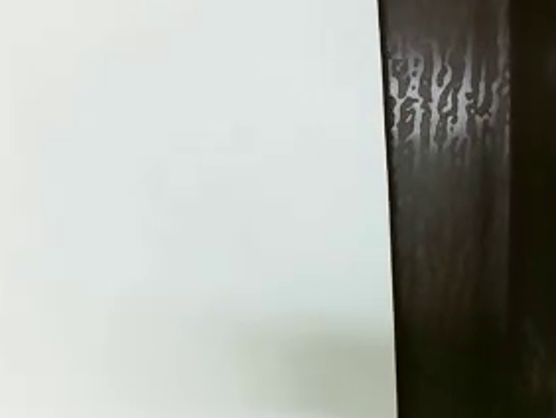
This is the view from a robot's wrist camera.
**Depth to the spot at pixel column 444, row 237, please.**
about 16.9 cm

**How far is the spot at pixel column 529, row 328 from where the picture was taken?**
about 16.0 cm

**What's the camera's distance to the spot at pixel column 269, row 280?**
about 19.5 cm

**Say the depth of the spot at pixel column 71, row 277.**
about 22.7 cm

**Which lies at a shorter distance from the camera: the spot at pixel column 200, row 8 or the spot at pixel column 523, row 6?**
the spot at pixel column 523, row 6

**I'd like the distance from the camera to the spot at pixel column 140, row 162.**
about 20.3 cm

